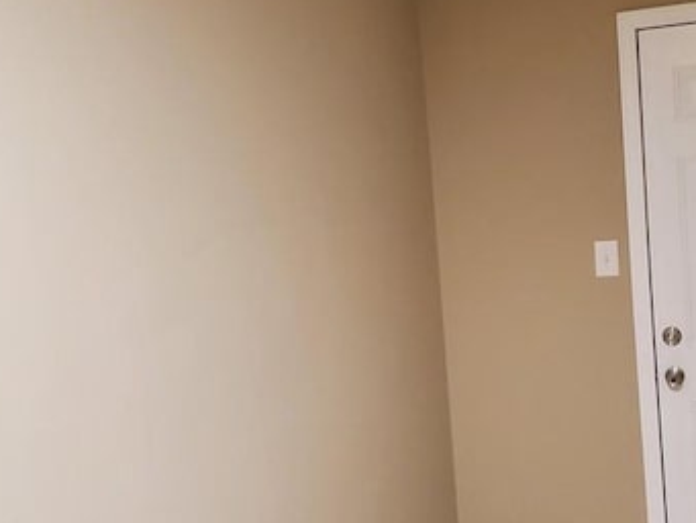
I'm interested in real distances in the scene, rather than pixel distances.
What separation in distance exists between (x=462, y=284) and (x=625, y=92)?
0.85 meters

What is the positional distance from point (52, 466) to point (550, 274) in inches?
80.7

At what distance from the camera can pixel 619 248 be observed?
3.26 metres

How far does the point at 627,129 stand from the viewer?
126 inches

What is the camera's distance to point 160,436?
1979 mm

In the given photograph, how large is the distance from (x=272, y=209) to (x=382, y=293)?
70cm

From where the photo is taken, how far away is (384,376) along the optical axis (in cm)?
302

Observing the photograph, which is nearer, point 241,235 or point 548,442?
point 241,235

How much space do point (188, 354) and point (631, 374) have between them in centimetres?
176

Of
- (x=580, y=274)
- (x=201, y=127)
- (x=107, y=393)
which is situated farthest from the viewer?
(x=580, y=274)

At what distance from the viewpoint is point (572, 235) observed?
3320mm

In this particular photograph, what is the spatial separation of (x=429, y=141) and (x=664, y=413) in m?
1.22

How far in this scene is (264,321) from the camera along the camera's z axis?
2364 millimetres

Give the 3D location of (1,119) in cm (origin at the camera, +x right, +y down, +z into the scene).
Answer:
(-54, -22, 165)

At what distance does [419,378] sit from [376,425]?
0.39 meters

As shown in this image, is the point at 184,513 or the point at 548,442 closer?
the point at 184,513

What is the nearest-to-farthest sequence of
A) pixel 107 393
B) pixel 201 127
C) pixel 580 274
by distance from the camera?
pixel 107 393 → pixel 201 127 → pixel 580 274

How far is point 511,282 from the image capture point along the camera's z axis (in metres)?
3.42

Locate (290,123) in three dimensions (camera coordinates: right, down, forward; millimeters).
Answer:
(-138, -341, 2548)

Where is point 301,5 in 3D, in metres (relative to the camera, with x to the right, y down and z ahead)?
(-0.12, -0.65, 2.64)

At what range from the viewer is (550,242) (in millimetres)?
3355

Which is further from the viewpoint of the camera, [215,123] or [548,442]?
[548,442]

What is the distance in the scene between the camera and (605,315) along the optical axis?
330 cm
